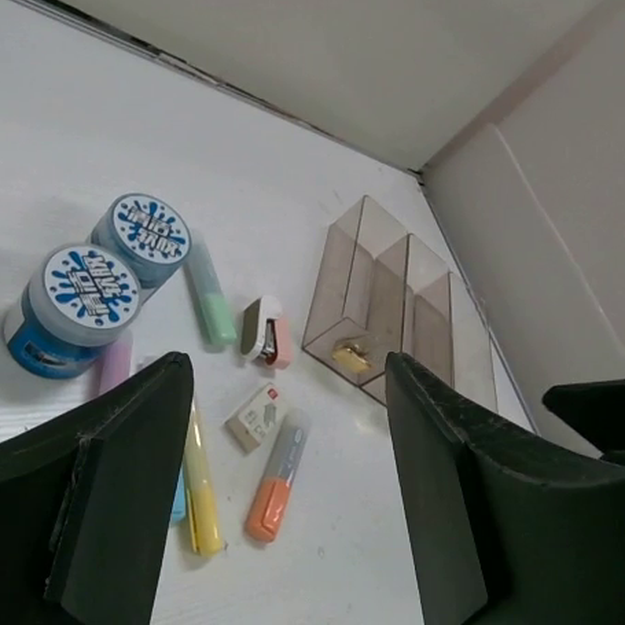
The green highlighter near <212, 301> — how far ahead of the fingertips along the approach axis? Approx. 20.8 centimeters
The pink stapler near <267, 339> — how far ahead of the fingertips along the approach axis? Approx. 19.1 centimeters
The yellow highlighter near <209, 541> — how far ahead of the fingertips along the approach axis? Approx. 1.7 centimeters
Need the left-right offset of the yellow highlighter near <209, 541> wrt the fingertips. Left 5.9 centimeters
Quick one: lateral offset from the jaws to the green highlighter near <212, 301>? Left 7.5 centimeters
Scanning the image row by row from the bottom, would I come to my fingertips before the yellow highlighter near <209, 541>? No
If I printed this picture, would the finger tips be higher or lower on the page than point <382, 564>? Higher
